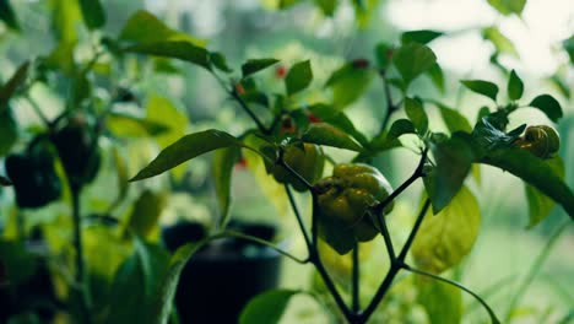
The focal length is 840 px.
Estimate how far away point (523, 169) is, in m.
0.407
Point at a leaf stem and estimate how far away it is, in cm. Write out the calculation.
Pixel: (298, 216)
Edge pixels: (286, 184), (309, 247)
Size in the image = sqrt((309 - 286)**2 + (247 - 184)**2) = 67 px
Physical size ~ 4.0 cm
Depth = focal length * physical size / size in the image = 840 * 4.0 / 67 = 50.1 cm
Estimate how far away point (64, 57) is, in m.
0.626
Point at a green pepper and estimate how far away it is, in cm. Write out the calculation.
Pixel: (350, 204)
Edge pixels: (335, 249), (364, 165)
Size in the image = sqrt((364 - 335)**2 + (249 - 165)**2) = 89 px
Physical size ~ 4.8 cm
Depth = focal length * physical size / size in the image = 840 * 4.8 / 89 = 45.3 cm
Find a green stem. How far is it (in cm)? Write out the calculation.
Pixel: (356, 280)
Edge pixels: (356, 242), (356, 312)
Size in the image = 312 - 242 = 70 px
Physical size ~ 4.4 cm
Depth = focal length * physical size / size in the image = 840 * 4.4 / 70 = 52.8 cm
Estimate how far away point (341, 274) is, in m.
0.576
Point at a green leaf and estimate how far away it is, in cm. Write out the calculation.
Pixel: (187, 151)
Edge pixels: (130, 179), (228, 134)
Size in the image = sqrt((228 - 130)**2 + (179 - 134)**2) = 108 px
Physical size ~ 5.7 cm
Depth = focal length * physical size / size in the image = 840 * 5.7 / 108 = 44.3 cm
